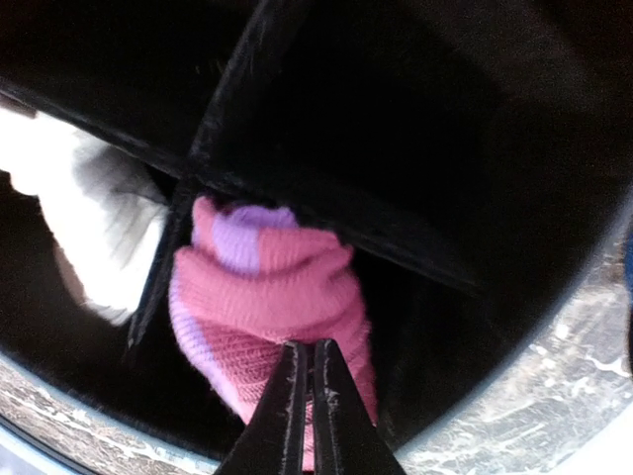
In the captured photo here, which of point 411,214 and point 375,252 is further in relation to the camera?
point 411,214

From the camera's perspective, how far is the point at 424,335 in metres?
0.098

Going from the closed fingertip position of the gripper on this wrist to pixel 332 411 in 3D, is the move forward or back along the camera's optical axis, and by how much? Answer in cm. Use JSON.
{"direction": "back", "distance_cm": 2.8}

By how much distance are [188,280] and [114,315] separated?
4.3cm

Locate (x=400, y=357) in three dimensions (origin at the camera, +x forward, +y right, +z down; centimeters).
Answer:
(10.3, 3.0, 3.9)

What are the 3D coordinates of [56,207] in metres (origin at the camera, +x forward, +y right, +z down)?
(0.087, -0.079, -0.010)

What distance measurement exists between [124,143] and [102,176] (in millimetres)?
30

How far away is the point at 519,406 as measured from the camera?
0.637ft

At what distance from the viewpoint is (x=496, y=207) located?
0.092 m

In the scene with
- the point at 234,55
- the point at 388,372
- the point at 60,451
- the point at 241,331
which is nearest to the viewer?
the point at 234,55

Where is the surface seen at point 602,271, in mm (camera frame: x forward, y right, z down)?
(147, 175, 20)

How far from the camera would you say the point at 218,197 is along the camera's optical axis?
0.077m

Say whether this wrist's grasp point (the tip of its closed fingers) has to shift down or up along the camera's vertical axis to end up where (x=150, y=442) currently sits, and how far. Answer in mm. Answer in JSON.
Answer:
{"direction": "down", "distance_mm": 36}

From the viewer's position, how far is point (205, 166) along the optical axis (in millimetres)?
72

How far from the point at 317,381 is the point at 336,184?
0.067m

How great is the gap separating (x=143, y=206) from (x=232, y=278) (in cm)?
4.8

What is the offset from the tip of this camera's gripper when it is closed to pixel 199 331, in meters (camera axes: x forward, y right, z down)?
(0.005, -0.030, -0.005)

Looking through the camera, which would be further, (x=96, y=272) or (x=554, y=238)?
(x=96, y=272)

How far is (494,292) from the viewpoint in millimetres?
80

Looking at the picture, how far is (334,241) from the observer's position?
0.271 ft

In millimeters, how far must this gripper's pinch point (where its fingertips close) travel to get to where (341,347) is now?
11

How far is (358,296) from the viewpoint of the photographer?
93 millimetres

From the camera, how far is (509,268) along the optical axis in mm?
78

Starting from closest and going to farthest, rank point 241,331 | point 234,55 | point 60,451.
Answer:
point 234,55 → point 241,331 → point 60,451

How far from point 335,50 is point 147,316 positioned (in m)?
0.107

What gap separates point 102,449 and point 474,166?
0.355 m
